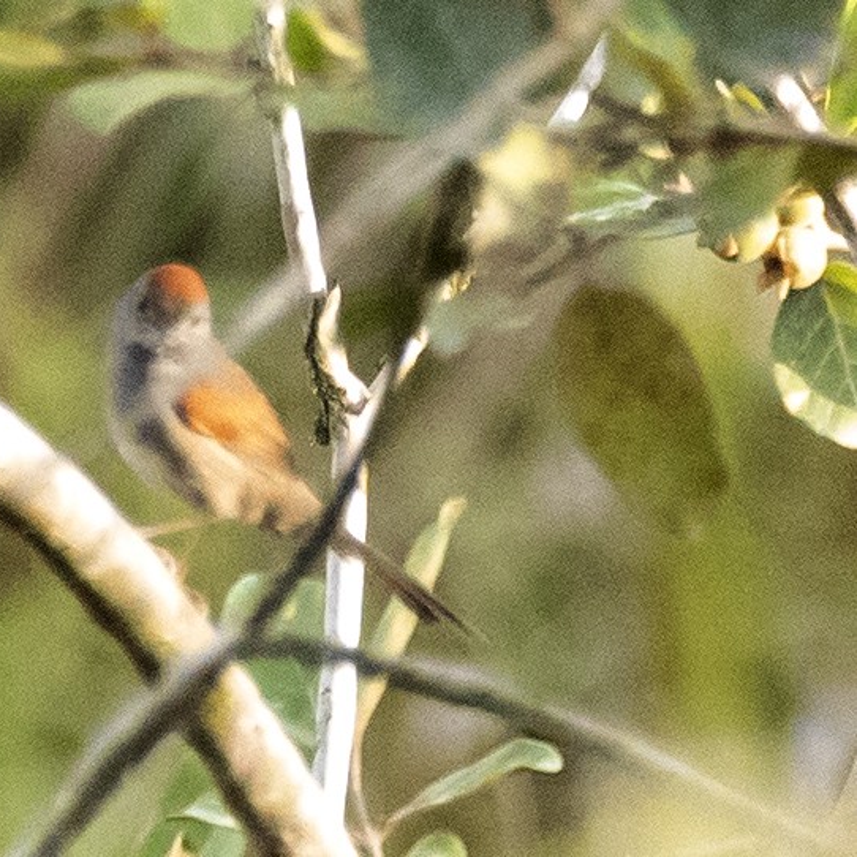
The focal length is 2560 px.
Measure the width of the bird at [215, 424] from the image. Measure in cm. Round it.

My estimate is 4 centimetres.

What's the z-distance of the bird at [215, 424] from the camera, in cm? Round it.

Looks like 67 centimetres.

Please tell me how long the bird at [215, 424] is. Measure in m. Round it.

0.12 metres, roughly.

